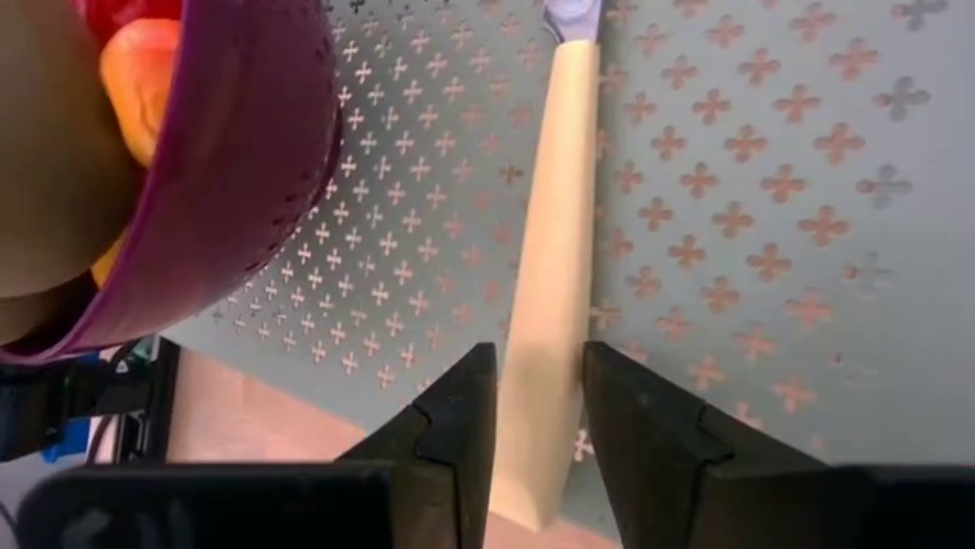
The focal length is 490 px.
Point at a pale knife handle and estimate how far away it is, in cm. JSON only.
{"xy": [540, 394], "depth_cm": 11.2}
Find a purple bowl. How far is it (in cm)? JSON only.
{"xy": [241, 168], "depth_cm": 10.6}
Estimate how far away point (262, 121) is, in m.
0.107
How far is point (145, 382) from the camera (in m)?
0.491
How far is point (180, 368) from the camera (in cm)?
52.0
